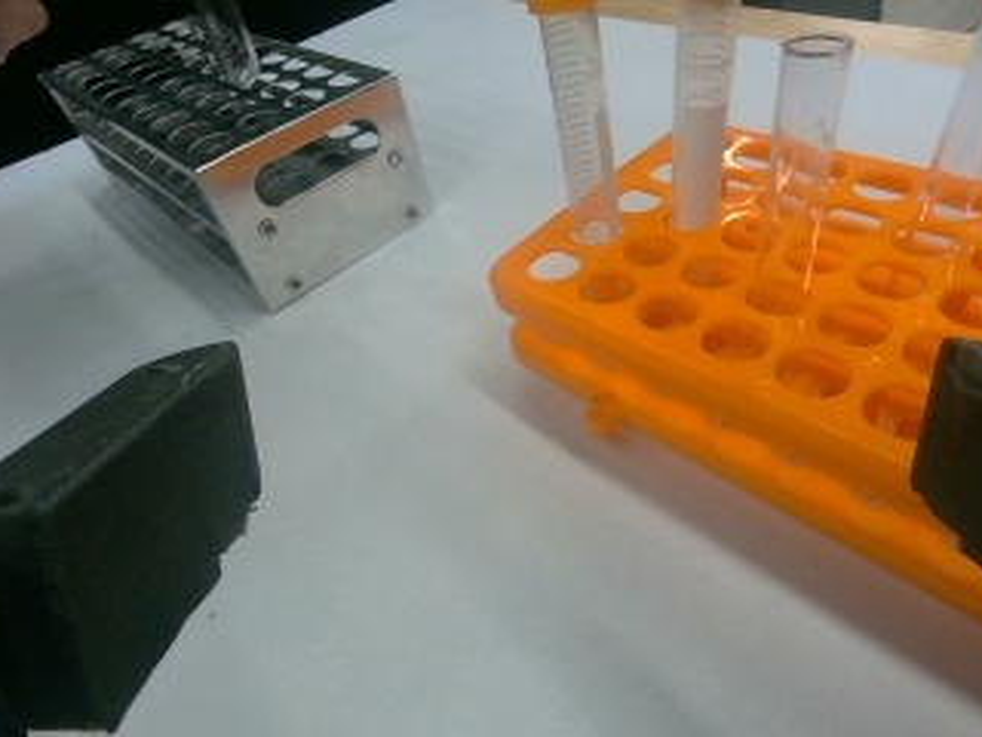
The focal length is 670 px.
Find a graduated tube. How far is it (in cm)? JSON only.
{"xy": [698, 69], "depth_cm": 18.5}
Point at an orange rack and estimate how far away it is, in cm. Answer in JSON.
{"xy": [774, 385], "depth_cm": 16.7}
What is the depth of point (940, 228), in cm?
19.9
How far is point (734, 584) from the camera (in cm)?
18.3
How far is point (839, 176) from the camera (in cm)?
23.5
